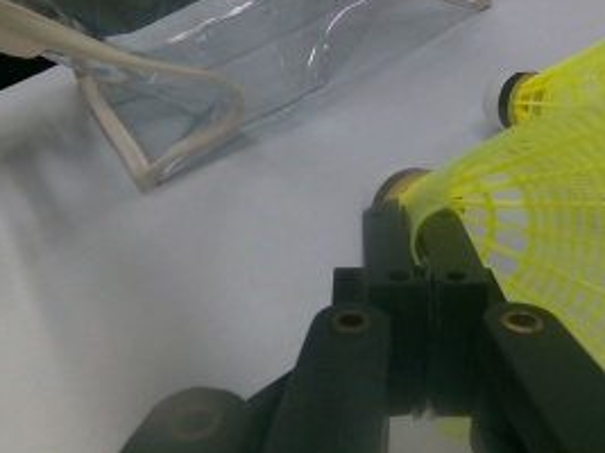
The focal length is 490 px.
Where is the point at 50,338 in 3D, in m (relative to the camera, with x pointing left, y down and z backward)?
(0.103, 0.046, -0.218)

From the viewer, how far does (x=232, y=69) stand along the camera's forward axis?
0.355 m

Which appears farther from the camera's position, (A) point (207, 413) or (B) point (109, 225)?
(B) point (109, 225)

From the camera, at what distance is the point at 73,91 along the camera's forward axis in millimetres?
415

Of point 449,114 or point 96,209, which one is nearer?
point 449,114

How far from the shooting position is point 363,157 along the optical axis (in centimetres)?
23.6

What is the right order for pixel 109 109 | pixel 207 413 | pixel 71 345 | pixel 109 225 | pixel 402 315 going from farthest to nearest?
pixel 109 109 → pixel 109 225 → pixel 71 345 → pixel 402 315 → pixel 207 413

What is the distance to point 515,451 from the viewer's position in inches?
2.43

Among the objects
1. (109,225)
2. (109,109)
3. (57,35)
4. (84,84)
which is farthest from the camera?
(84,84)

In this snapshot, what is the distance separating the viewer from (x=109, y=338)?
206 millimetres

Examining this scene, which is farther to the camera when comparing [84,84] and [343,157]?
[84,84]

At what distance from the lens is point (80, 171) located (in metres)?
0.314

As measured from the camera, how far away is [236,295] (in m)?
0.199

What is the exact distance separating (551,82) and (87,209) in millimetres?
240

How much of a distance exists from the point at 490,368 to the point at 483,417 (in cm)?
1.1

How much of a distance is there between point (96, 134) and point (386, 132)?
204 millimetres

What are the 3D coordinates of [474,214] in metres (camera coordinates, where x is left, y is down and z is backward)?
(-0.059, -0.004, -0.162)

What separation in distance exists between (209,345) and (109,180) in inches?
5.91

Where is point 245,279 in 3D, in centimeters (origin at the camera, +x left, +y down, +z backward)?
(2.2, 2.1, -20.3)

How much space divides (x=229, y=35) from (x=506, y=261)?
0.321 metres

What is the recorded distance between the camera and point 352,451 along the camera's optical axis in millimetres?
50

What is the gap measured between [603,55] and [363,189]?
10.8cm

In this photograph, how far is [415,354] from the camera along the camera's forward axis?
0.080 metres
